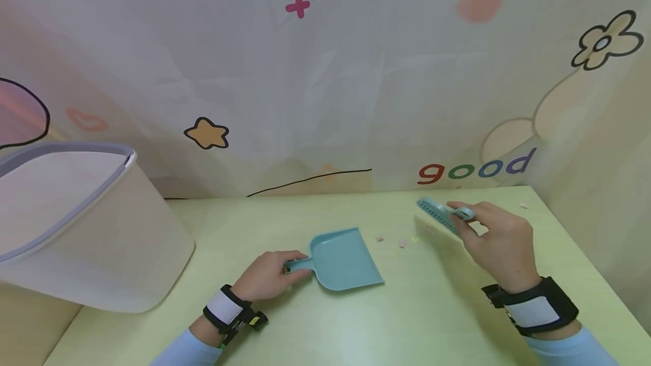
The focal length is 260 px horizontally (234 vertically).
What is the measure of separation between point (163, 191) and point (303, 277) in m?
0.447

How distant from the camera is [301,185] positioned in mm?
668

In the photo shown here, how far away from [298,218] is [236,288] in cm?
24.8

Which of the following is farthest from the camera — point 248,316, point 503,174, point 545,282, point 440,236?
point 503,174

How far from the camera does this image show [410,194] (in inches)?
25.90

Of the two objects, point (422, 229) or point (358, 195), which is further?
point (358, 195)

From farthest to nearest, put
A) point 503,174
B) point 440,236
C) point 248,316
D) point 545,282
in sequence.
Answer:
point 503,174 → point 440,236 → point 248,316 → point 545,282

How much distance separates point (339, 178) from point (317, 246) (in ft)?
0.634

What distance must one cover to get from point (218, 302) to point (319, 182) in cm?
36.0

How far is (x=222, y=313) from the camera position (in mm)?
397

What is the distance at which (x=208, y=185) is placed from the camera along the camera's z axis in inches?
26.32

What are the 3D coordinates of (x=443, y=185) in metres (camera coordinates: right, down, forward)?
(0.313, 0.007, 0.664)

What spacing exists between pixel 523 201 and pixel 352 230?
0.411m

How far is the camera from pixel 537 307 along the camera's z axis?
1.038 feet

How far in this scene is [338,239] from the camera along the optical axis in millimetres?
564

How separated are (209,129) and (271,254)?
29.7 centimetres

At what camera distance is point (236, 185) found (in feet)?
2.193

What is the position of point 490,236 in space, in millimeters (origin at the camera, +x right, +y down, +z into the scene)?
(231, 80, 354)

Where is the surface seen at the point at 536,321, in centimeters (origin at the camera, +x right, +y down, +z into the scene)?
(26.2, 18.5, 31.6)

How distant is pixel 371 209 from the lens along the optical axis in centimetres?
63.9

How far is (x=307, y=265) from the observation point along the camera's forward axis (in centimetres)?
52.1

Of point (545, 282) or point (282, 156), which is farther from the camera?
point (282, 156)
